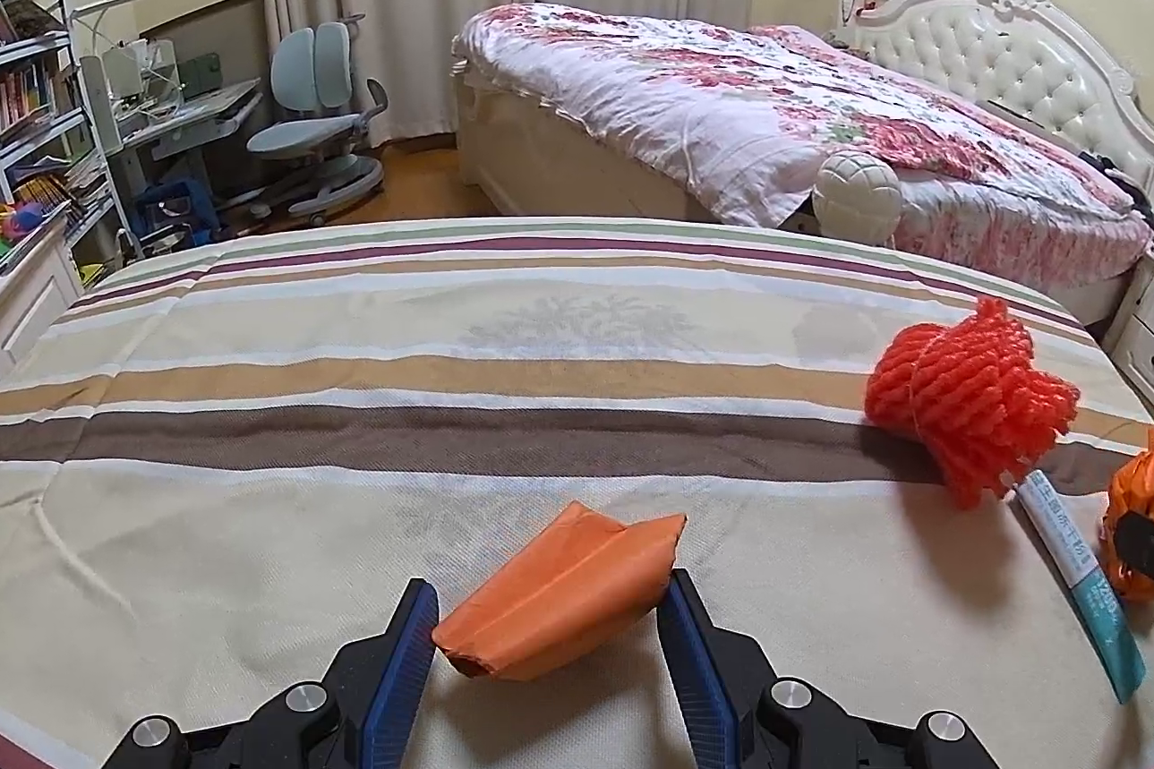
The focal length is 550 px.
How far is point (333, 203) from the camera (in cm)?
183.6
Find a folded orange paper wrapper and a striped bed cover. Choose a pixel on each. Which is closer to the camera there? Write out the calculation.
Folded orange paper wrapper: at (558, 605), depth ≈ 10.7 cm
Striped bed cover: at (269, 480), depth ≈ 16.9 cm
Depths: 10.7 < 16.9
Answer: folded orange paper wrapper
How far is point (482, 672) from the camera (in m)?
0.106
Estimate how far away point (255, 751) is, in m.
0.061
